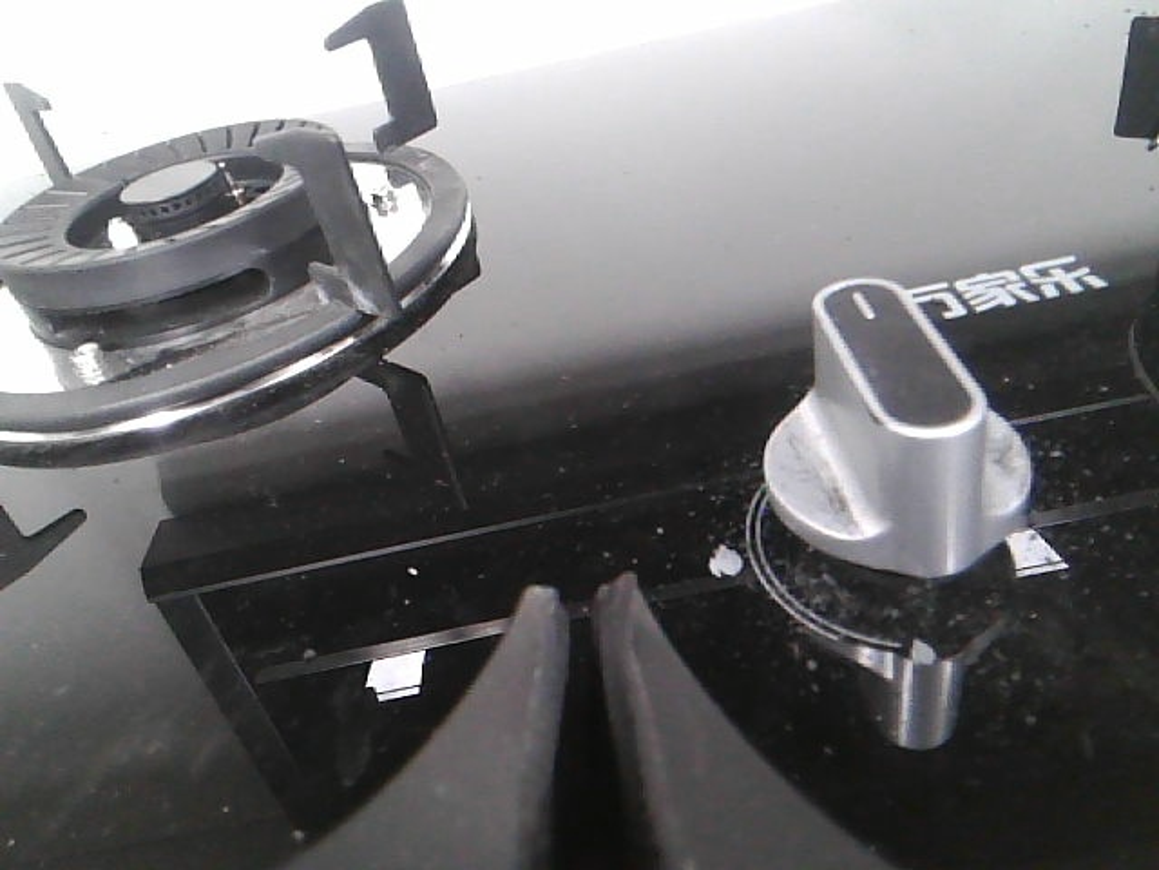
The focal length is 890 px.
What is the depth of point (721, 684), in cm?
14.1
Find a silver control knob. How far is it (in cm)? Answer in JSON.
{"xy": [895, 470], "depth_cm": 13.0}
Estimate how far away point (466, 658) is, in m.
0.15
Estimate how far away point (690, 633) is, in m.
0.15
